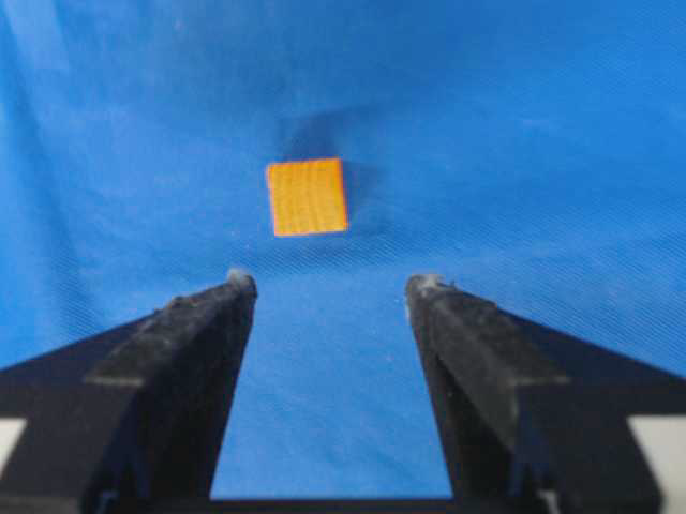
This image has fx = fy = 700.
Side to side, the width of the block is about 1.0 in.
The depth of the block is 9.4 in.
